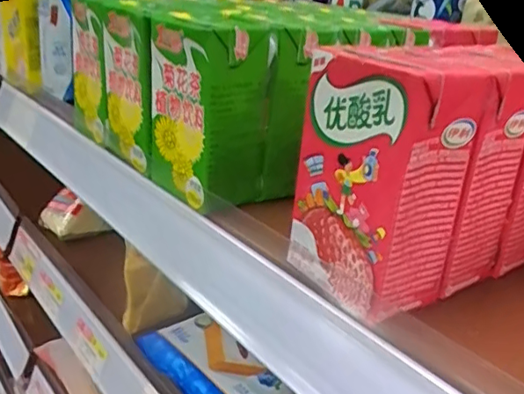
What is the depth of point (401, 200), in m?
0.225
